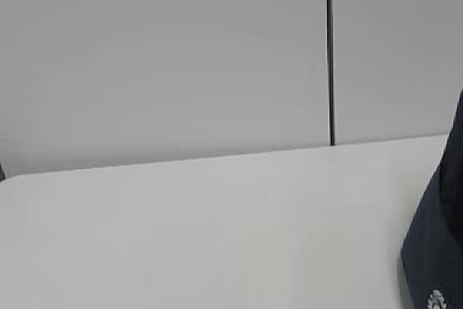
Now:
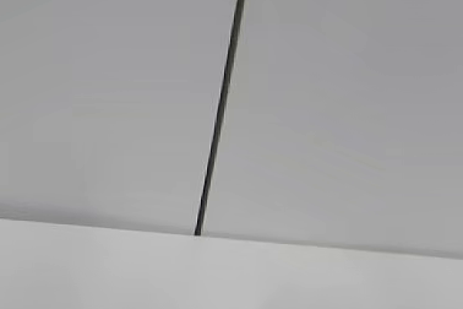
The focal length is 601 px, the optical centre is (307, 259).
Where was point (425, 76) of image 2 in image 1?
out of view
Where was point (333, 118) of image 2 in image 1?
out of view
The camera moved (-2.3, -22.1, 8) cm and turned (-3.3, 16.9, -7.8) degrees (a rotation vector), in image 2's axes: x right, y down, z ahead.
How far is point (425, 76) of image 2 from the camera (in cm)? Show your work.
Same point in image 1: out of view, so can't triangulate
Depth: about 40.9 cm
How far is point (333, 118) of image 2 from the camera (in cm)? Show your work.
Same point in image 1: out of view, so can't triangulate
Depth: about 42.5 cm
